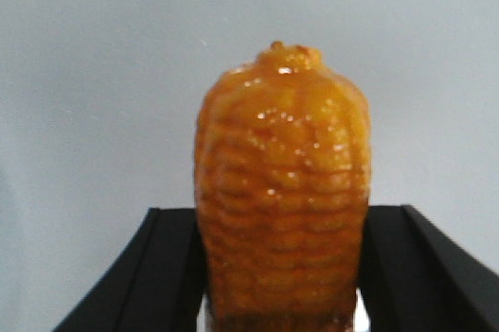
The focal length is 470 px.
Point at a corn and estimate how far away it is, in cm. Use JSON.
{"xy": [283, 155], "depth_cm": 9.3}
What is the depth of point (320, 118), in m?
0.096
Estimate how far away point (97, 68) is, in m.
0.185
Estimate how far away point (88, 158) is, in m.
0.189
